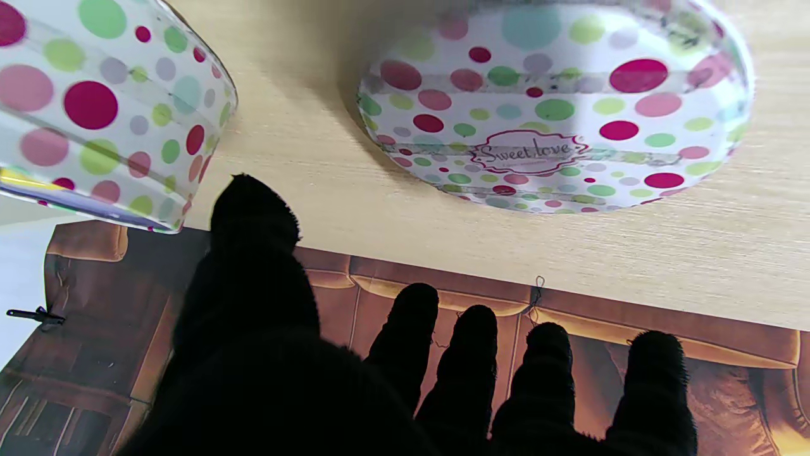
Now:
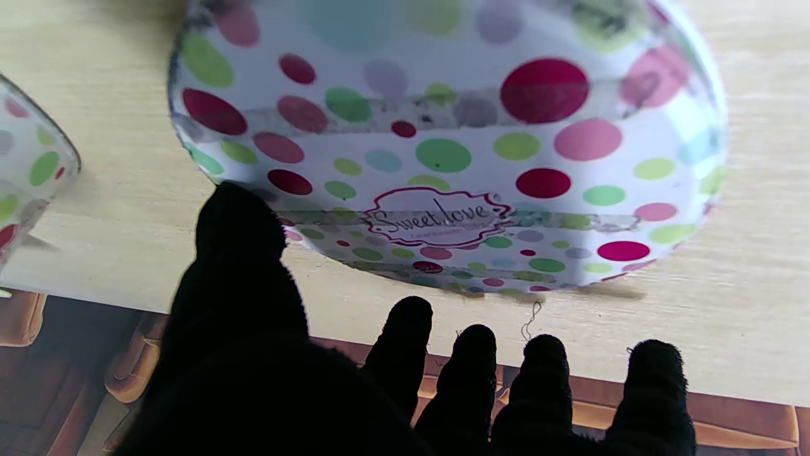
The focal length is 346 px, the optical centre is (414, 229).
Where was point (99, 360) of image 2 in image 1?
[176, 274]
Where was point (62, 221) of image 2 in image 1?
hidden
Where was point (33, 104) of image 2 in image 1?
[224, 68]
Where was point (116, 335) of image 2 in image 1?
[193, 254]
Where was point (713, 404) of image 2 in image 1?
[721, 326]
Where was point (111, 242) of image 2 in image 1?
[219, 171]
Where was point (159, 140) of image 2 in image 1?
[306, 94]
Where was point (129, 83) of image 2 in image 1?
[304, 57]
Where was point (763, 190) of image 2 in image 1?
[753, 137]
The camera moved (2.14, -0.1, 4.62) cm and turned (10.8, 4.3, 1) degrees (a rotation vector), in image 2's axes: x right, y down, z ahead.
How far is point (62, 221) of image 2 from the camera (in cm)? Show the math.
In image 1: hidden, so can't triangulate
Depth ≈ 20.4 cm
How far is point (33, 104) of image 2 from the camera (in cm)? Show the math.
In image 1: (224, 68)
Lens distortion: too large to triangulate
Depth ≈ 9.9 cm
